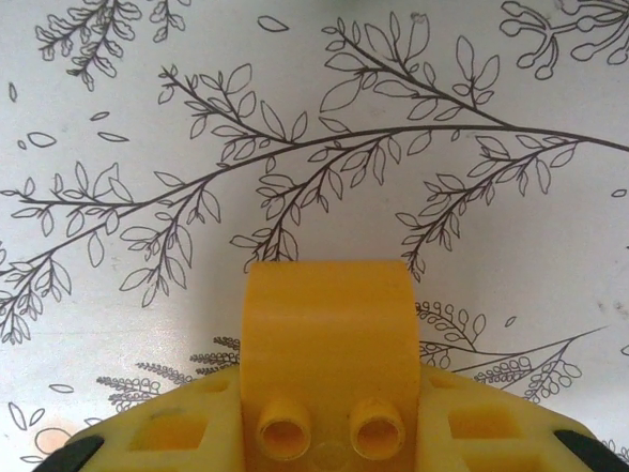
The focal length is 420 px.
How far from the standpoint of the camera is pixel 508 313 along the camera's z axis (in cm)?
9.0

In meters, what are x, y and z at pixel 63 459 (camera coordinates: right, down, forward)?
(-0.035, 0.031, 0.059)

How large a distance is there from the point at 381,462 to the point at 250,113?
64mm

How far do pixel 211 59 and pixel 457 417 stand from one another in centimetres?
7.7

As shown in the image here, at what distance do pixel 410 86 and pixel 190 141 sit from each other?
0.143 feet

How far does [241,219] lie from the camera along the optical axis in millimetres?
85

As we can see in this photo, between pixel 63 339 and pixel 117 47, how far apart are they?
63 mm

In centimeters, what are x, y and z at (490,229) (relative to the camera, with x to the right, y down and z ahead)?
(3.6, -0.1, 8.5)

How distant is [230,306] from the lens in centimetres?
9.0

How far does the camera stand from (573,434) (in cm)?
6.2

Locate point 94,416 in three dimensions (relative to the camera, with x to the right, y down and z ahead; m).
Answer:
(-0.051, 0.042, 0.098)

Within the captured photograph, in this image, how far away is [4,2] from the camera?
0.075 metres

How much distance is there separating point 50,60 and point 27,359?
64mm

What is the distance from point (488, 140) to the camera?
8.1cm

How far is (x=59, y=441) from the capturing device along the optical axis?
9.9 centimetres

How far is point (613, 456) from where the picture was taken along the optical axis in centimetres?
5.7

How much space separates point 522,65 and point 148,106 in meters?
0.072

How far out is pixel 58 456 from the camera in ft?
0.198
